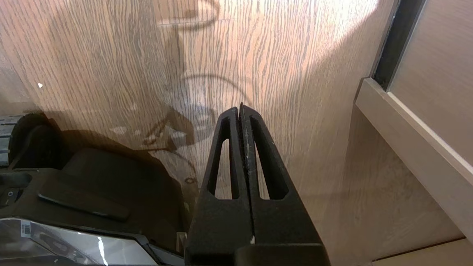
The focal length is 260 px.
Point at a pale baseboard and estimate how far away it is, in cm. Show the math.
Pixel: (414, 142)
Edge pixels: (412, 173), (447, 143)
Size in the image = √((447 − 412)² + (173 − 143)²) = 46 px
Physical size ≈ 6.2 cm
Depth = focal length × physical size / size in the image = 260 × 6.2 / 46 = 35.0 cm
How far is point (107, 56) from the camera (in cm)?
43.1
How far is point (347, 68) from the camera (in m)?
0.48
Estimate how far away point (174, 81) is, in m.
0.47
